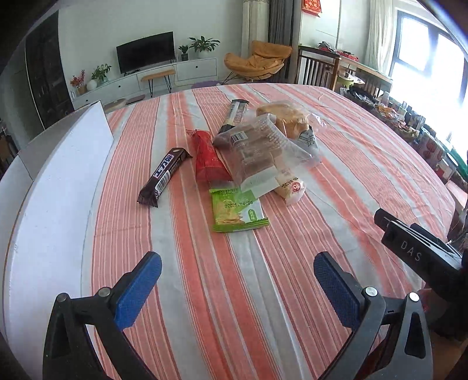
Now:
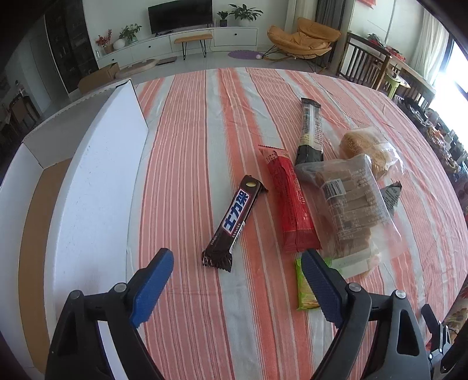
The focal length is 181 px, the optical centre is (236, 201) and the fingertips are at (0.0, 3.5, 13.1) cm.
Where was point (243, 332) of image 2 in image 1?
[167, 257]
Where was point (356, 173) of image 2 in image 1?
[257, 123]
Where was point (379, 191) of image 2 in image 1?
[278, 129]
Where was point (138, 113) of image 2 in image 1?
[105, 126]
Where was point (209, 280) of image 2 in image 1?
[143, 216]
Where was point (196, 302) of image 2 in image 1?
[132, 234]
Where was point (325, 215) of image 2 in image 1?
[234, 158]
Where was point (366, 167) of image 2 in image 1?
[266, 119]
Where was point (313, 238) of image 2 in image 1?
[224, 173]
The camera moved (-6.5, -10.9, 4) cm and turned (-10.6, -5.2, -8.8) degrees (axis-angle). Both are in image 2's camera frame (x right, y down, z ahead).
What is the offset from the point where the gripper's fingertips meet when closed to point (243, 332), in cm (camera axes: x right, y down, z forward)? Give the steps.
In image 1: (167, 257)
Lens distortion: too large to triangulate
Estimated depth: about 13.5 cm
Right of the camera: about 0.7 cm
Down from the camera: about 12.2 cm
Offset = (right, down, depth) - fingertips = (0.7, 12.2, 13.5) - (0.0, 3.5, 13.1) = (0.7, 8.7, 0.4) cm
Is that point where the fingertips would close? no
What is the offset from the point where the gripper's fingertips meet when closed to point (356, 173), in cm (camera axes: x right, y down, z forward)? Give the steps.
In image 1: (257, 123)
Lens distortion: significant, but it mostly cancels in the depth
Without the rotation = (257, 123) rotated by (10.6, 5.2, 8.8) degrees = (293, 84)
Disparity in y = 84 - 173 = -89 px
Pixels from centre = 84 - 201 = -117 px
Depth = (focal length * move down - pixels from centre * move ahead) / disparity = (181 * (-10.9) - (-117) * 4) / (-89) = (-1972.9 - (-468)) / (-89) = -1504.9 / (-89) = 16.9 cm
Right of the camera: about 13.5 cm
Down from the camera: about -3.1 cm
Offset = (right, down, depth) - fingertips = (13.5, -3.1, 16.9) - (0.0, 3.5, 13.1) = (13.5, -6.6, 3.8) cm
Is that point where the fingertips would close? no
